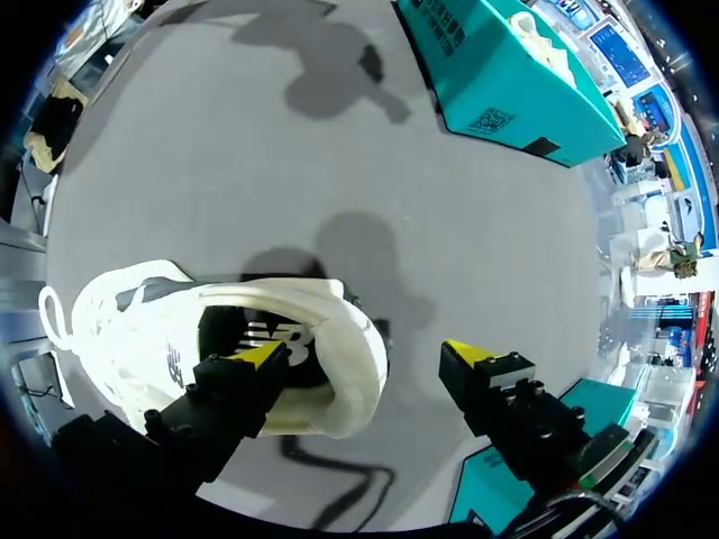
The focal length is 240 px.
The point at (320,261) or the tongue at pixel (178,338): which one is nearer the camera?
the tongue at pixel (178,338)

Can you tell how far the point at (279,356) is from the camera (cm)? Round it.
9 cm

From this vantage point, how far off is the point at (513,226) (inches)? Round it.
9 in

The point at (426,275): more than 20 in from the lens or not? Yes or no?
no

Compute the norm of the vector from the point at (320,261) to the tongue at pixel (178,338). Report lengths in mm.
126 mm

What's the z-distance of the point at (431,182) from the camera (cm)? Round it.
22 cm

